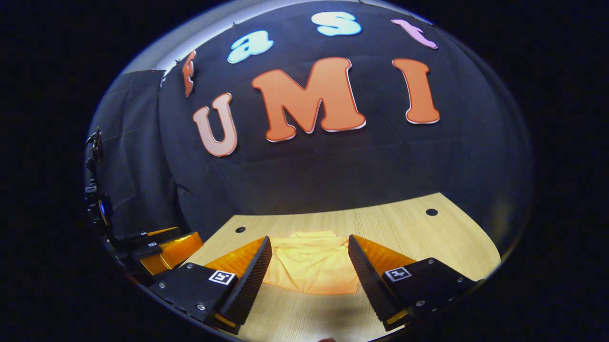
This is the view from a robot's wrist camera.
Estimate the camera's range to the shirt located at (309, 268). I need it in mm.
345 millimetres
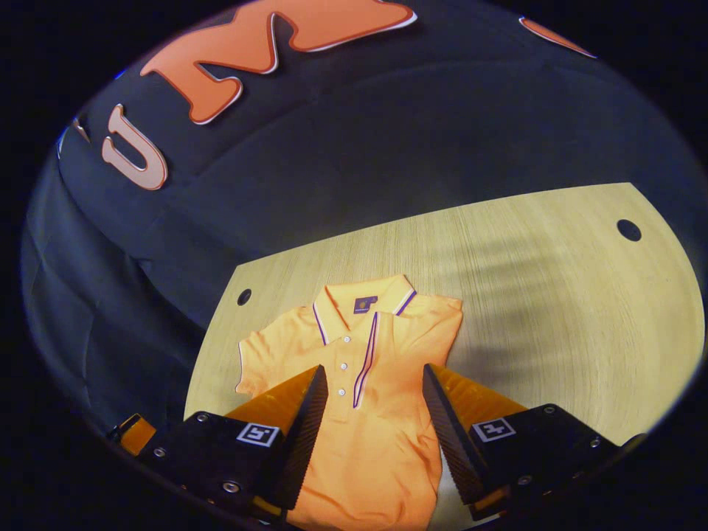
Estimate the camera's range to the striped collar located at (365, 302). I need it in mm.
384 millimetres
